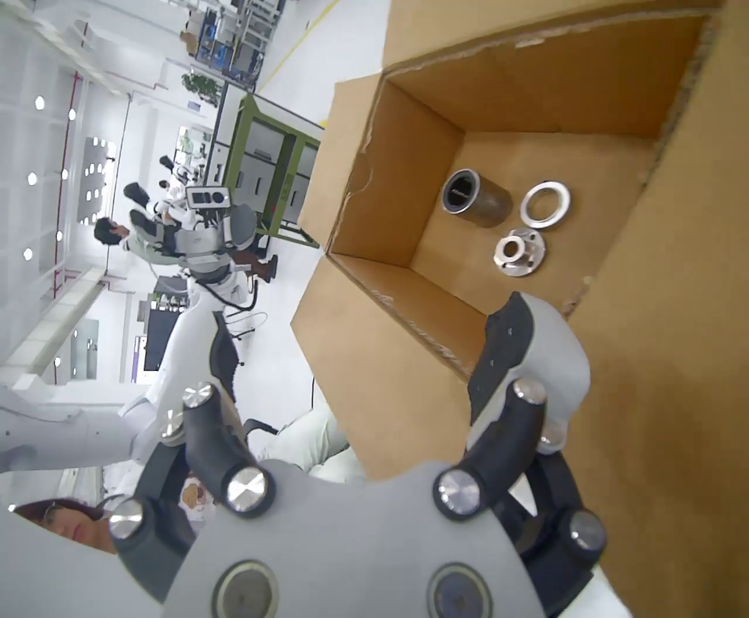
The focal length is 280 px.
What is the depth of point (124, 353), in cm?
507.8
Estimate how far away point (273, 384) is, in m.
2.692
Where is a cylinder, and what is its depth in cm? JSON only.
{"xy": [478, 199], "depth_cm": 30.1}
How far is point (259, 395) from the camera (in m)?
2.948
